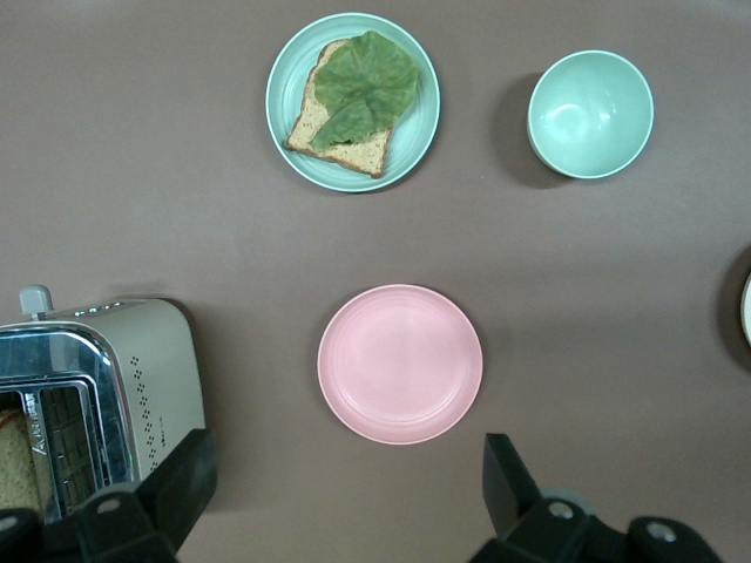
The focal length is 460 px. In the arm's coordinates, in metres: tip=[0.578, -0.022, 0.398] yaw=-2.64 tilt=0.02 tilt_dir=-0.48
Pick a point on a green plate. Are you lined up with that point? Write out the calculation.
Green plate: at (418, 131)
Spot straight below the gripper: (375, 314)
Gap right in the picture ≈ 0.053 m
Gap up in the picture ≈ 0.216 m
Picture right, in the arm's axes = (cos(yaw), sin(yaw)) = (cos(-2.64), sin(-2.64)) = (-0.877, -0.481)
Picture up, in the arm's axes = (-sin(yaw), cos(yaw)) = (0.481, -0.877)
Move = gap right × picture right + gap up × picture up = 0.053 × (-0.877, -0.481) + 0.216 × (0.481, -0.877) = (0.057, -0.215) m
Target = tip + move = (0.578, -0.022) + (0.057, -0.215) = (0.635, -0.237) m
Distance to move = √(0.057² + (-0.215)²) = 0.222 m
Lined up (within 0.02 m)? 0.222 ≥ 0.02, so no
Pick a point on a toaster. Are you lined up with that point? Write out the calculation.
Toaster: at (99, 398)
Spot straight below the gripper: (375, 314)
Gap right in the picture ≈ -0.240 m
Gap up in the picture ≈ -0.047 m
Picture right, in the arm's axes = (cos(yaw), sin(yaw)) = (cos(-2.64), sin(-2.64)) = (-0.877, -0.481)
Picture up, in the arm's axes = (-sin(yaw), cos(yaw)) = (0.481, -0.877)
Move = gap right × picture right + gap up × picture up = -0.240 × (-0.877, -0.481) + (-0.047) × (0.481, -0.877) = (0.188, 0.157) m
Target = tip + move = (0.578, -0.022) + (0.188, 0.157) = (0.766, 0.135) m
Distance to move = √(0.188² + 0.157²) = 0.245 m
Lined up (within 0.02 m)? 0.245 ≥ 0.02, so no
